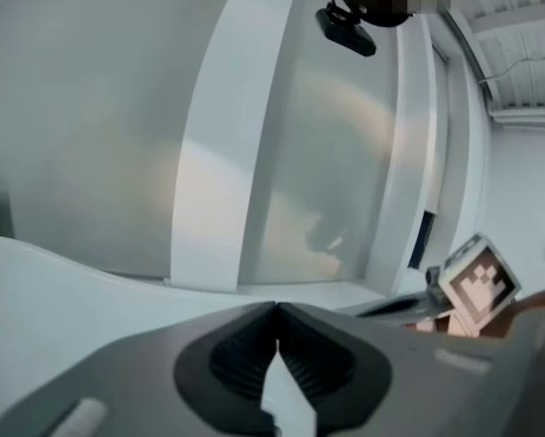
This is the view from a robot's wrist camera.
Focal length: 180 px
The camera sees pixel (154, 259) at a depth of 57.3 cm.
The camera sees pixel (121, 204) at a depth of 49.2 cm.
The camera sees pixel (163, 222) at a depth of 55.8 cm.
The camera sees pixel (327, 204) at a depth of 79.3 cm.
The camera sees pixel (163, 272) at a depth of 59.2 cm.
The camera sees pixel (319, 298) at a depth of 76.7 cm.
